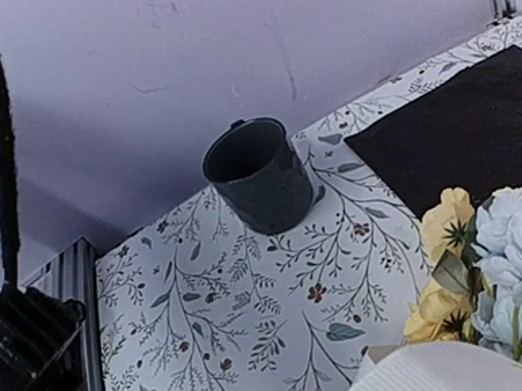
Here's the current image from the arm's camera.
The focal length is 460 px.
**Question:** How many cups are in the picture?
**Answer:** There is one cup.

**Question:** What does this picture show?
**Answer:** A dark cup stands on a white surface with a leaf and flower pattern, next to a pale wall, with a black mat and some yellow and pale blue flowers on the right.

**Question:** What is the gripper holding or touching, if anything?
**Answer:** Nothing that can be seen.

**Question:** What's the actual width across the dark cup located at (263,176) (cm)? Roughly is fine.
**Answer:** 8

